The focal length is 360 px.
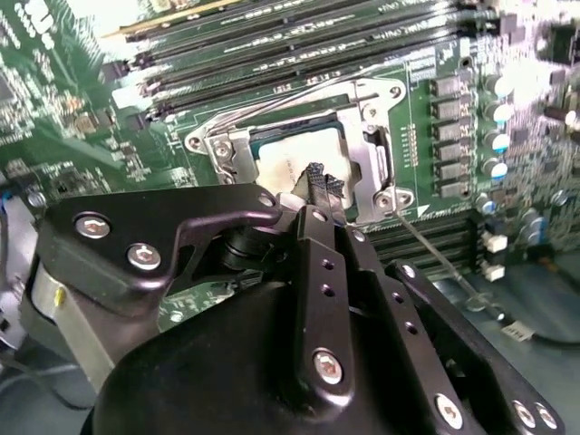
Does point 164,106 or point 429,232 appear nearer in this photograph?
point 164,106

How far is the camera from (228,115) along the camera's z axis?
6.34 inches

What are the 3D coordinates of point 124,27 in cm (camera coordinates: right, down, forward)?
(-6.6, -7.5, 14.3)

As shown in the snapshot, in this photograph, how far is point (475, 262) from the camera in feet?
0.643

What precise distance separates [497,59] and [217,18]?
0.120 metres

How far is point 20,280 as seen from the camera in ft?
0.730

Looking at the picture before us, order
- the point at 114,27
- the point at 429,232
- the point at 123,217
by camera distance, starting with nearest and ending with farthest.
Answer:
the point at 123,217
the point at 114,27
the point at 429,232

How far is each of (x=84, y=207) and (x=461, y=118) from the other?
16.0 cm

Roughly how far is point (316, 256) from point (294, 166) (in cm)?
8.3

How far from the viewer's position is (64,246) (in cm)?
6.6

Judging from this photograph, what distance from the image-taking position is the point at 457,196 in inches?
7.43

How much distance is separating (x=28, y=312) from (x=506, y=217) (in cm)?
21.4

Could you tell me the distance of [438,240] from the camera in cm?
19.9

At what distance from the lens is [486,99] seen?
163 millimetres

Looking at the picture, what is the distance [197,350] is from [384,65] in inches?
5.47

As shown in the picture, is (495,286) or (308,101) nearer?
(308,101)

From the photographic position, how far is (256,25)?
0.466ft

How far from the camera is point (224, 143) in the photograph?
6.44 inches

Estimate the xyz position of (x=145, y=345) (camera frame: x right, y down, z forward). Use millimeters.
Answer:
(-24, 22, 60)

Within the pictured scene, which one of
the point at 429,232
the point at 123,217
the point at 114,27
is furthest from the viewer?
the point at 429,232

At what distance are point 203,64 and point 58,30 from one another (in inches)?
2.32

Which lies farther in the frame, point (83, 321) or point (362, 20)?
point (362, 20)

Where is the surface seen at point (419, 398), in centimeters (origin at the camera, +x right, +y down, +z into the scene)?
(2.4, 3.3, 6.5)
